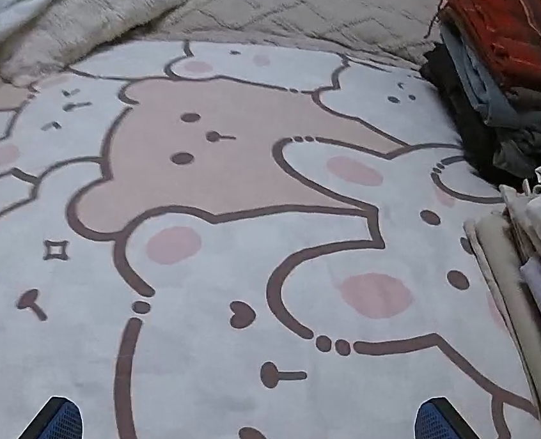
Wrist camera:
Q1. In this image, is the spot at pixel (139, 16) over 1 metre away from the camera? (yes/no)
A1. no

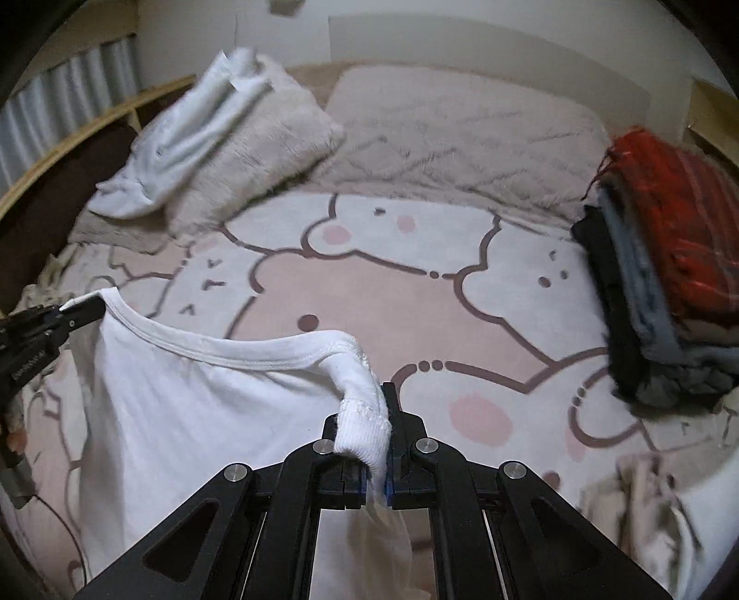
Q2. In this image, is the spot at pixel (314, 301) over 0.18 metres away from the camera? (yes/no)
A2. yes

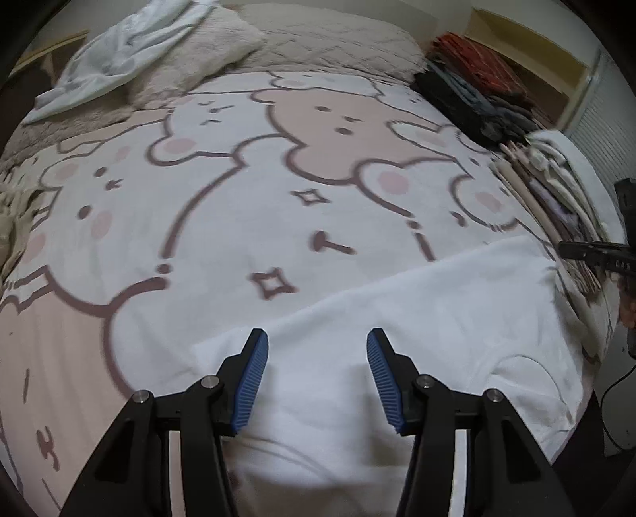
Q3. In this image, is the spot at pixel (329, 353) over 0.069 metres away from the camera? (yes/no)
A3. yes

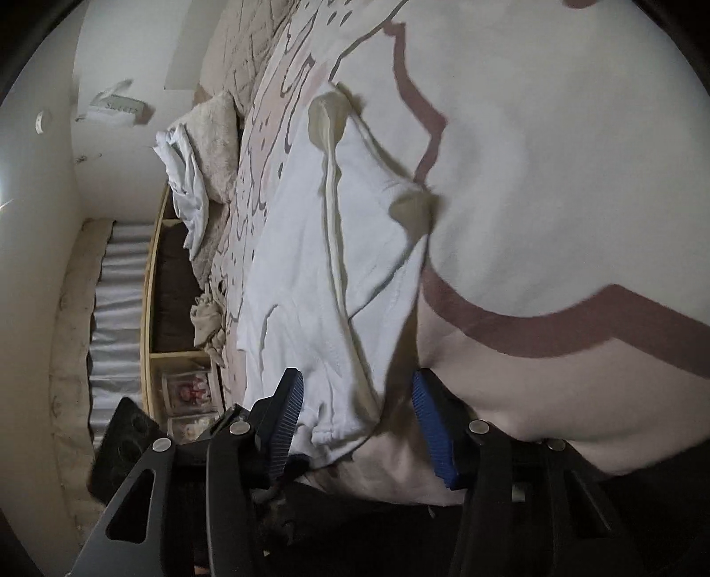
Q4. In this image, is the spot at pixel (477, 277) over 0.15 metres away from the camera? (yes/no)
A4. no

